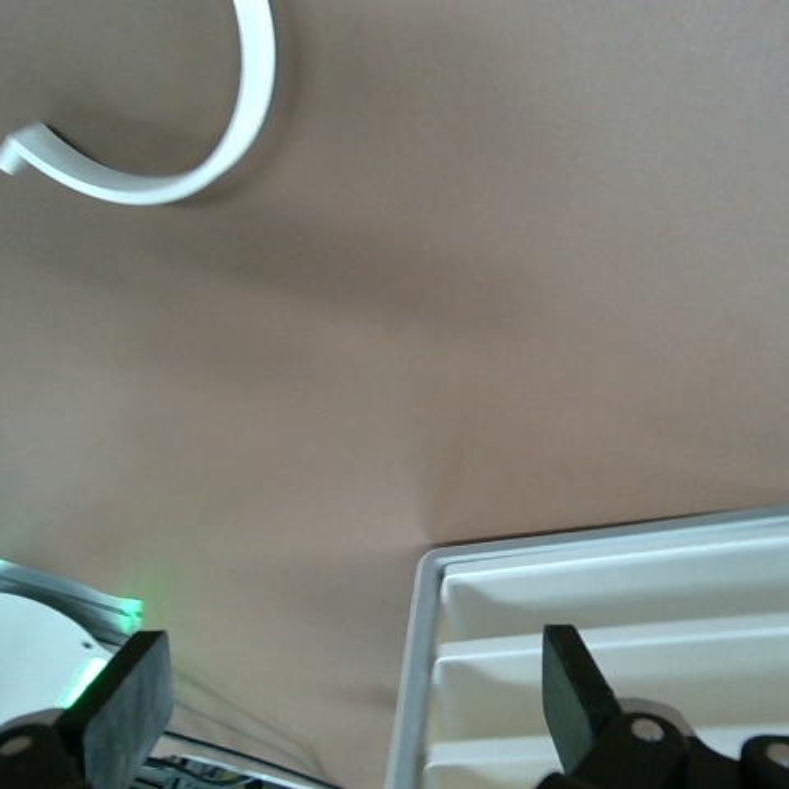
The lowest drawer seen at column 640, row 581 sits 327 mm from the gripper's fingertips.
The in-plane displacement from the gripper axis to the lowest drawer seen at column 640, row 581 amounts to 174 mm right and 84 mm down.
